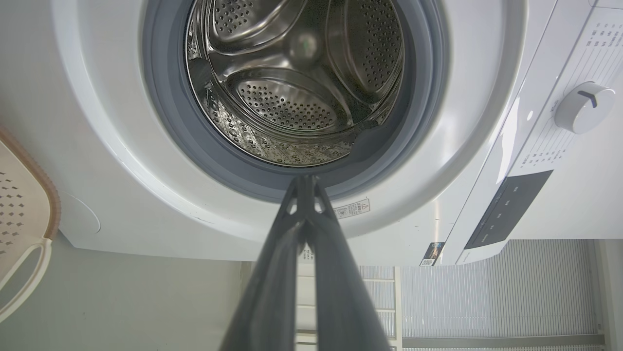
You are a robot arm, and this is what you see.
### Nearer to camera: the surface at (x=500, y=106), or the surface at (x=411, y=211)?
the surface at (x=500, y=106)

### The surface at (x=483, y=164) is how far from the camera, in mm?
about 304 millimetres

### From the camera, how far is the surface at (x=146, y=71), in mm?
about 272 millimetres

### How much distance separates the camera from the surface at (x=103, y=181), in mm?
about 344 millimetres

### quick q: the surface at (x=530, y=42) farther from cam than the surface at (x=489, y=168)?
no

